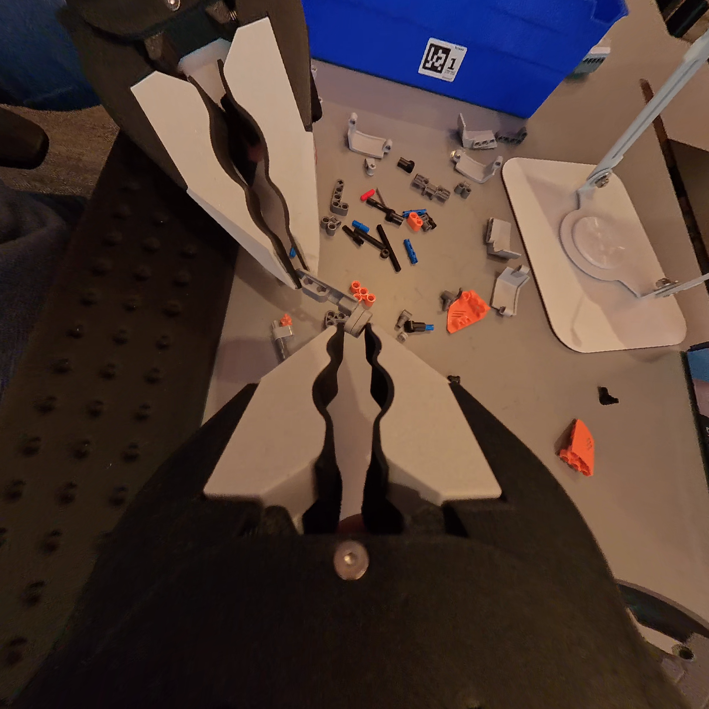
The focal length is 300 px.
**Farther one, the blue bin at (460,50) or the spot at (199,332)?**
blue bin at (460,50)

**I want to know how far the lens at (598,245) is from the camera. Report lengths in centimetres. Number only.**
30.5

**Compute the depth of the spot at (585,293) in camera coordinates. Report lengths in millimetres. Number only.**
293

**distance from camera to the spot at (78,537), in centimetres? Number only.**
14.8

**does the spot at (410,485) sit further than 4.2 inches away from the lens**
No.

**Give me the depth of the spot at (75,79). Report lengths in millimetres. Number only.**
219

